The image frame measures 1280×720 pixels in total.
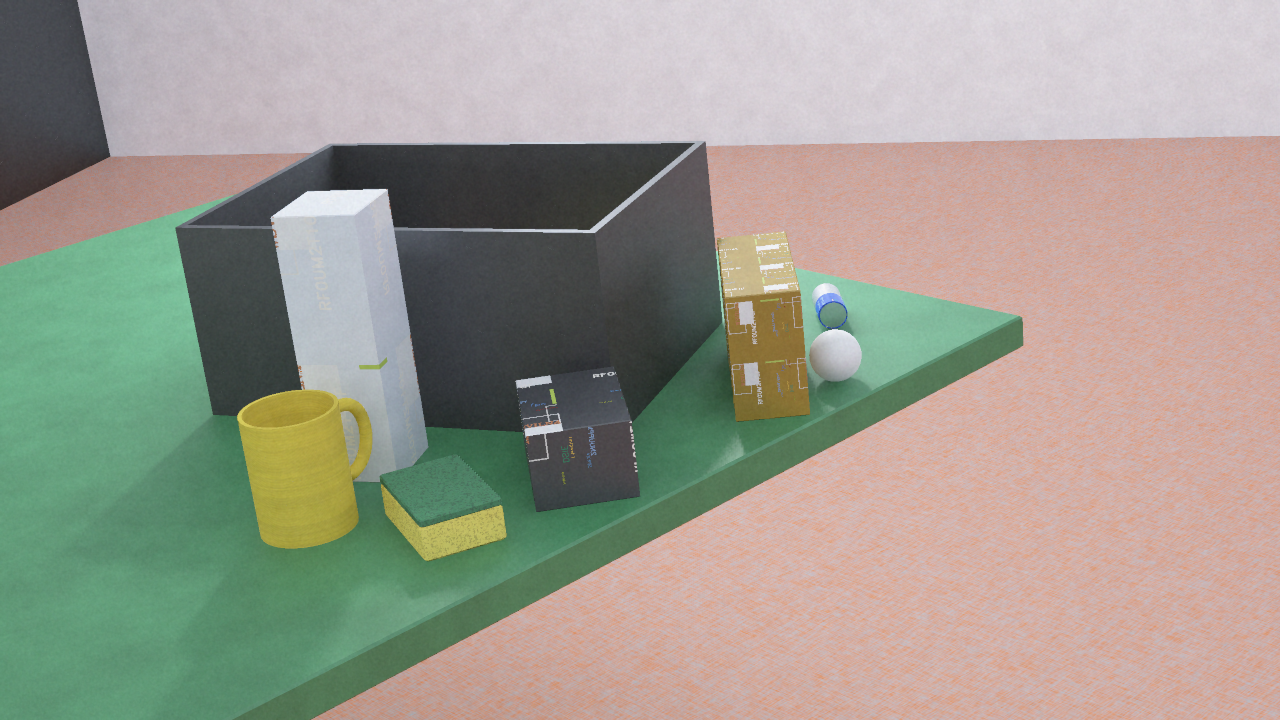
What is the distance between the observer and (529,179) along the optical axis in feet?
5.602

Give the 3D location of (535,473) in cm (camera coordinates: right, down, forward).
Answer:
(-7.6, 8.2, 135.1)

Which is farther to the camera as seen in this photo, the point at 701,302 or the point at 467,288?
the point at 701,302

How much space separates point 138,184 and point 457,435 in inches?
161.92

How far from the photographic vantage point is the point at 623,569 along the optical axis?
2.819 meters

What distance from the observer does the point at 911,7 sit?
4.789 m

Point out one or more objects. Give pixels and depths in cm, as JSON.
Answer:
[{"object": "box", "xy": [353, 318], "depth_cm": 139.3}]

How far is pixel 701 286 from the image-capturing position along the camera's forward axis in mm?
1643

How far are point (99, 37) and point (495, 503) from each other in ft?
15.319

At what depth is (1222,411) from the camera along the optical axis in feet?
10.257

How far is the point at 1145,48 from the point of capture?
464.3cm

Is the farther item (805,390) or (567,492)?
(805,390)

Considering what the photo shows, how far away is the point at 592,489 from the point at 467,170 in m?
0.471

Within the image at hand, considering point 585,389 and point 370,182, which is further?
point 370,182

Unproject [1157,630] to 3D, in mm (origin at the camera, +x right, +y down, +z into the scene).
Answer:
(692, 362, 2493)

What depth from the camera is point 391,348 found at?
1.426 meters

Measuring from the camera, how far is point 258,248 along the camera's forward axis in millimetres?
1532

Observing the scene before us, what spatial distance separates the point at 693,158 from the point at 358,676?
60.3cm
